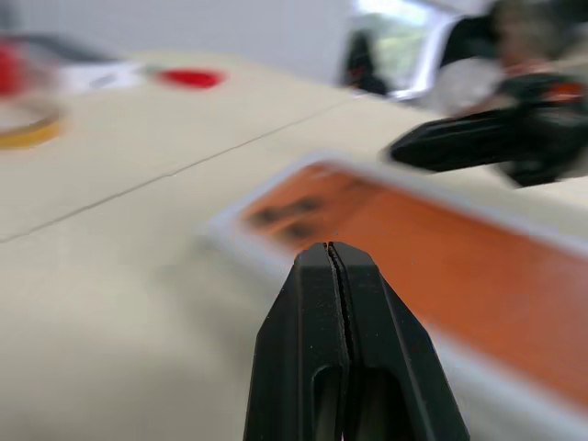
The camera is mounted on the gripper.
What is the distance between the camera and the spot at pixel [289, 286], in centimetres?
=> 7.2
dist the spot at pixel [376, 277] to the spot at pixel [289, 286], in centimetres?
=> 1.7
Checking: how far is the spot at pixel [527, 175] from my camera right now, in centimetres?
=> 20.7
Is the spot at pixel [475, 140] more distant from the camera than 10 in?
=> no
